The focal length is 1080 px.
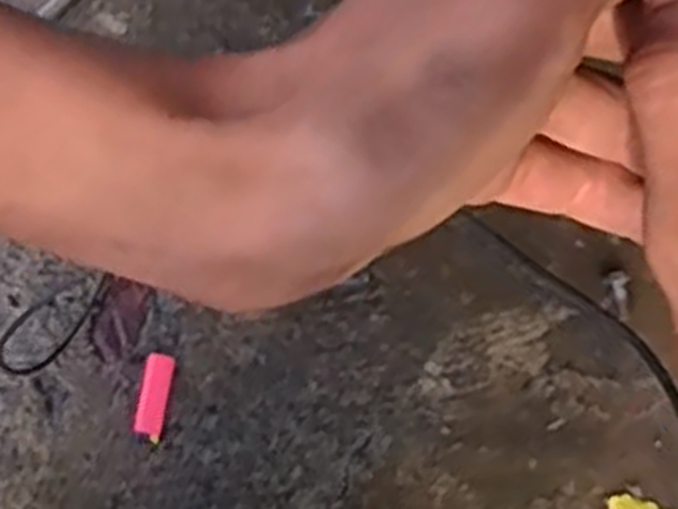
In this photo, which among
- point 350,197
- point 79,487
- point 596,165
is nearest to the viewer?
point 350,197

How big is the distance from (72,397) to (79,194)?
73.4 centimetres

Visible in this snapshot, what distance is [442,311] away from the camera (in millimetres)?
933

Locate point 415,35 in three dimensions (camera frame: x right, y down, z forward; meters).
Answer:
(0.012, -0.036, 0.180)

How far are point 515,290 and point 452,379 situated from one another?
0.322 ft

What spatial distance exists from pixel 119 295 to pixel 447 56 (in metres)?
0.77

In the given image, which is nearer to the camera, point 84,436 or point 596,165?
point 596,165

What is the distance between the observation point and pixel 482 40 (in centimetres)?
17.9

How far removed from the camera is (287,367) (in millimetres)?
901

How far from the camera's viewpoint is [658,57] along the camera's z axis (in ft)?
0.70

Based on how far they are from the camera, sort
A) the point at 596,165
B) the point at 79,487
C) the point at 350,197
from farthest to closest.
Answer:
1. the point at 79,487
2. the point at 596,165
3. the point at 350,197

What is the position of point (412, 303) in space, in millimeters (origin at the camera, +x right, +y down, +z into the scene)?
(62, 42, 932)

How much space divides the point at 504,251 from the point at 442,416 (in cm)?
15.6

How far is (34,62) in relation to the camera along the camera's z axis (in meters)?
0.18

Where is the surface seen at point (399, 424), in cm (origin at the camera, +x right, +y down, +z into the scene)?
(5.0, 14.1, 89.9)

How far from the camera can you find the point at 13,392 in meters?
0.89

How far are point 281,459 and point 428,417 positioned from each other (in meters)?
0.13

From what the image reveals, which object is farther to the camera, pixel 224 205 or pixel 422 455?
pixel 422 455

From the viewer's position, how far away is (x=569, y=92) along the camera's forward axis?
24.9cm

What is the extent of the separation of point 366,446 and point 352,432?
0.02m

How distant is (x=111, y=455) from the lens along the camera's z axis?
0.88 meters

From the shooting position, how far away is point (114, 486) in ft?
2.86
